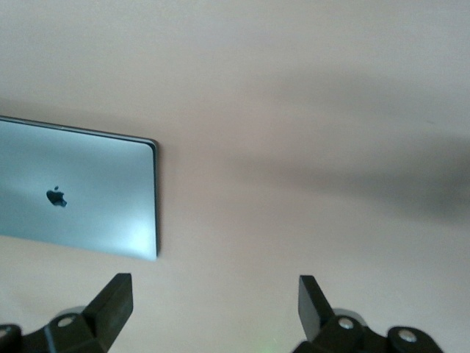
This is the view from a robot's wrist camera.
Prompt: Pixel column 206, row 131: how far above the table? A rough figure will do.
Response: 0 cm

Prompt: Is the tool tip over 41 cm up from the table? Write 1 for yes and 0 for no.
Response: 0

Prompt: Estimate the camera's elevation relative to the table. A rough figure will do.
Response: 34 cm

